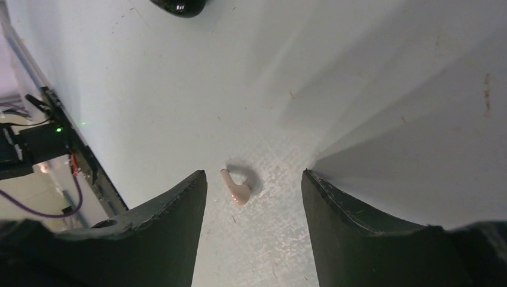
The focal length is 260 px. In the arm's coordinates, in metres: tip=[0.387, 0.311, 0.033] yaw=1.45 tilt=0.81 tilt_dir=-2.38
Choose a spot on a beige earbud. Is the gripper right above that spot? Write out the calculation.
Beige earbud: at (240, 191)
Spot straight below the gripper: (275, 161)
Error right in the image ≈ -0.025 m
Error up in the image ≈ -0.029 m
Image right, in the arm's axes = (cos(yaw), sin(yaw)) = (cos(1.45), sin(1.45)) = (0.121, 0.993)
Image up, in the arm's axes = (-sin(yaw), cos(yaw)) = (-0.993, 0.121)
Move = error right · image right + error up · image up = -0.025 · (0.121, 0.993) + (-0.029) · (-0.993, 0.121) = (0.026, -0.028) m
Target = tip + move = (0.387, 0.311) + (0.026, -0.028) = (0.413, 0.283) m
Distance to move = √(0.026² + (-0.028)²) = 0.038 m
Lined up (within 0.02 m)? 0.038 ≥ 0.02, so no
